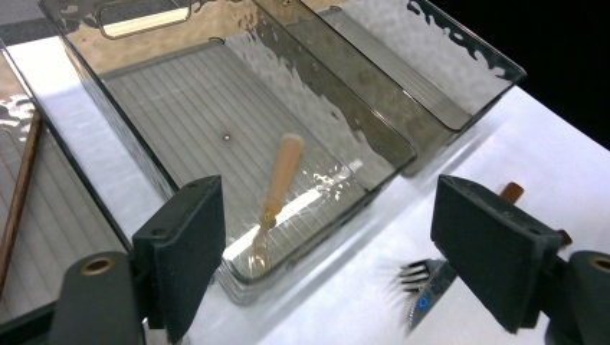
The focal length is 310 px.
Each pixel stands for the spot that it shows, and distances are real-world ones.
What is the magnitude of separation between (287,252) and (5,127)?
0.244 metres

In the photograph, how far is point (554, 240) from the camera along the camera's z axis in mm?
65

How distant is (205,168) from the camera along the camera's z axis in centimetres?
26.4

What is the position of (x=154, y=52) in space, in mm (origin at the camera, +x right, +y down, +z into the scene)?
(-154, -124, 318)

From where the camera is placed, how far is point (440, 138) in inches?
10.16

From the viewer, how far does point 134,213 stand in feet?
0.765

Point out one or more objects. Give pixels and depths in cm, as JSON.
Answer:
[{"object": "thin brown stick", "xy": [17, 194], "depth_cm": 21.4}, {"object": "pale wooden handle", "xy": [284, 173], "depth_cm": 27.1}]

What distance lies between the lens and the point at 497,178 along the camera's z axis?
1.100 ft

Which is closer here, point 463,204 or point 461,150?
point 463,204

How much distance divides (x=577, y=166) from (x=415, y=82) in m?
0.221

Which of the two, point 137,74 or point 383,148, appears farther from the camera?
point 137,74

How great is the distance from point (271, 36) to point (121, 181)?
18.0 centimetres

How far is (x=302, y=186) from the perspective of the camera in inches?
10.87

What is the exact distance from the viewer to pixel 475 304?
25.4 centimetres

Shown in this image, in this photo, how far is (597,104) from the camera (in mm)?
543

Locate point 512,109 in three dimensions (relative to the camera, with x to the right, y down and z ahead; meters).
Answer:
(0.274, -0.083, 0.408)

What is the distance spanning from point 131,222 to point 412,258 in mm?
225

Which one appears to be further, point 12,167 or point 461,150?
point 461,150
